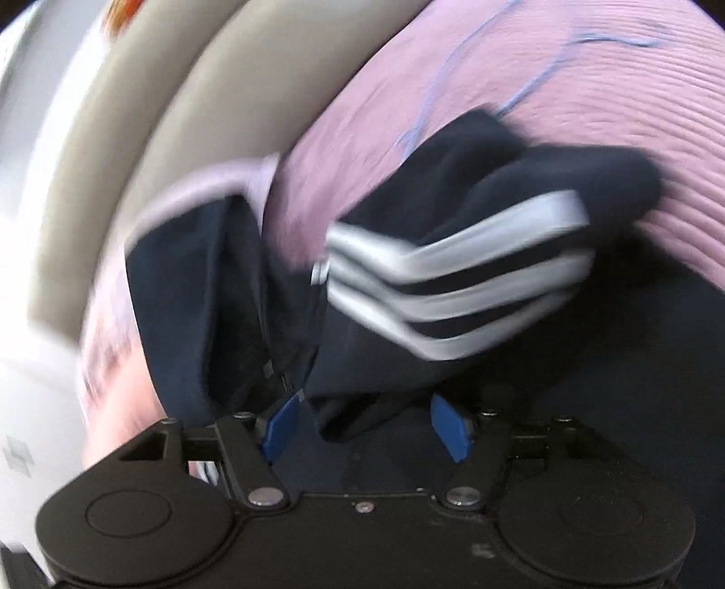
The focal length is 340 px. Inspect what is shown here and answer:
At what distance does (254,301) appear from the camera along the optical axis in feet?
0.966

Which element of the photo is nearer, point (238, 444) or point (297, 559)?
point (297, 559)

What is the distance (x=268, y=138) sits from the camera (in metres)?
0.637

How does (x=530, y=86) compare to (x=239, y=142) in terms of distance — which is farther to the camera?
(x=239, y=142)

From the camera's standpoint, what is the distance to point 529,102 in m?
0.203

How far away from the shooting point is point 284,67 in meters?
0.552

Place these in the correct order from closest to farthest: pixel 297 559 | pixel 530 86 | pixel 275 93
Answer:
1. pixel 297 559
2. pixel 530 86
3. pixel 275 93

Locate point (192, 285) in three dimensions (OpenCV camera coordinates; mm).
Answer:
(-183, -32, 310)

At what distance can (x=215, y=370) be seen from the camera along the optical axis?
0.267 metres

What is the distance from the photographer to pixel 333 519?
0.051 meters

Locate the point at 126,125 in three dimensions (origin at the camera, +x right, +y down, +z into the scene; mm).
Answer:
(-590, -462, 550)

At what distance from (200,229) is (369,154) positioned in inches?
8.65

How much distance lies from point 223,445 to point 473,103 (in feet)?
1.063

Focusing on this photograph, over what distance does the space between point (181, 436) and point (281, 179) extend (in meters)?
0.652

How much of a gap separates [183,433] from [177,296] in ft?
0.918

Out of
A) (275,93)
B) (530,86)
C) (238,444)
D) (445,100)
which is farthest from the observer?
(275,93)

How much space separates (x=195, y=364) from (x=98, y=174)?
2.493 feet

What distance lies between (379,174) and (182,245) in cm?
23.6

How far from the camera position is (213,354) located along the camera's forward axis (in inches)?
10.69

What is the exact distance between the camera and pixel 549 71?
0.195 m

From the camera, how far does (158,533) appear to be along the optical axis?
39 millimetres

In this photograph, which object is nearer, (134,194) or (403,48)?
(403,48)

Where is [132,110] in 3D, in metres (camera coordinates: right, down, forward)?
(-0.566, -0.493, 0.535)
